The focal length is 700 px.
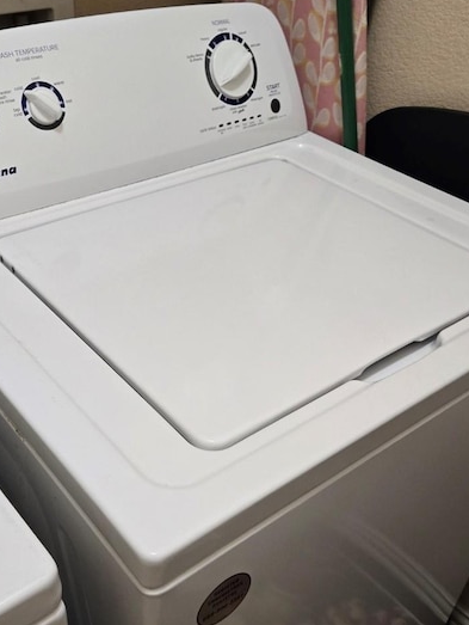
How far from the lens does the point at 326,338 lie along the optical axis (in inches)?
29.1

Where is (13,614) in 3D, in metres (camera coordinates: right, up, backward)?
(-0.16, -0.21, -0.48)

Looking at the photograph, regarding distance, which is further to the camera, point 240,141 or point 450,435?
point 240,141

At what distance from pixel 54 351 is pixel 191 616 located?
0.28 metres

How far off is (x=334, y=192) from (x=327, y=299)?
0.28 metres

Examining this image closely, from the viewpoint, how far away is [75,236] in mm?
886

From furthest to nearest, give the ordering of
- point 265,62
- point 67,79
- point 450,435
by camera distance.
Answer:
point 265,62
point 67,79
point 450,435

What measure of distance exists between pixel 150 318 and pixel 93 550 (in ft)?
0.84

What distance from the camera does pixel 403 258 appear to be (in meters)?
0.89

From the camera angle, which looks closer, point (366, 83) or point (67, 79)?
point (67, 79)

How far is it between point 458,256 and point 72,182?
521 millimetres

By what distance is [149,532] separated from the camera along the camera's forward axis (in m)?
0.53

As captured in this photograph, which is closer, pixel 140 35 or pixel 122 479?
pixel 122 479

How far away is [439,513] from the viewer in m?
0.91

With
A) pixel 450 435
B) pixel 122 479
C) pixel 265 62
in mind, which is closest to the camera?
pixel 122 479

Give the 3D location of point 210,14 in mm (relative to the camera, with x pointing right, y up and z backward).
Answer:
(-37, 450, -1100)

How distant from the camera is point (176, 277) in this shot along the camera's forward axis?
0.82m

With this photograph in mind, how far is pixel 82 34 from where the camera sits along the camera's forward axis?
0.97 metres

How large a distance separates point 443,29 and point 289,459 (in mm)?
797

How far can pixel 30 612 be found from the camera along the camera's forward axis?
49cm

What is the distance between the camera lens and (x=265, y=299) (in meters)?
0.79

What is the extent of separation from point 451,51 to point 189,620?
916 mm

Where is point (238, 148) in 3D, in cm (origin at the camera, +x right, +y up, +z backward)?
(0, 26, -113)
